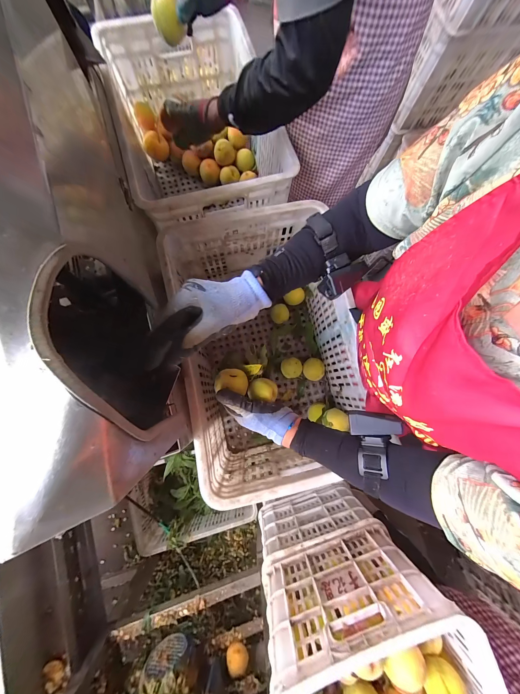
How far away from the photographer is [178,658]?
2.344ft

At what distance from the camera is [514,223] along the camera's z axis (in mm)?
155

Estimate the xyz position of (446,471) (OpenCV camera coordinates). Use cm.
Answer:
(19.0, 12.7, 24.0)

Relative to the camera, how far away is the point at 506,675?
1.551ft

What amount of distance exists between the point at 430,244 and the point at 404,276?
0.036 m

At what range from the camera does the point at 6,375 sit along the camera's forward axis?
0.137 metres

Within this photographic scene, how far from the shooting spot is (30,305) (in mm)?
150

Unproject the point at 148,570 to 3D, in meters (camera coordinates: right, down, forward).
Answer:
(-0.586, 1.168, 1.233)

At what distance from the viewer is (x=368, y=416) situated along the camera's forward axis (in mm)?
345

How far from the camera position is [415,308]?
0.223 m

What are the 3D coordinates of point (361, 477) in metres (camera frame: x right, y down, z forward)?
(0.140, 0.181, 0.326)

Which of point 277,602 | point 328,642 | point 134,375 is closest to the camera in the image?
point 134,375

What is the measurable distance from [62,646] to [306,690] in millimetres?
912

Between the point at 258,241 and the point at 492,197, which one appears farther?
the point at 258,241

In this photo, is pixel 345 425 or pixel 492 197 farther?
pixel 345 425

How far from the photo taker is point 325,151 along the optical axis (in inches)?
22.65

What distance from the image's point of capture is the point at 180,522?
115.7 cm

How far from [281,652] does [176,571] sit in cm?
111.9

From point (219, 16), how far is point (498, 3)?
87.5 cm

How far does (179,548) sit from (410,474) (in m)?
1.129

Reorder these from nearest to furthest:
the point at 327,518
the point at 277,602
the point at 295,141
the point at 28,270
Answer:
the point at 28,270, the point at 277,602, the point at 295,141, the point at 327,518

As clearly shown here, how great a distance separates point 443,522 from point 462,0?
4.742 feet

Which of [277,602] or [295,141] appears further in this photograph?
[295,141]
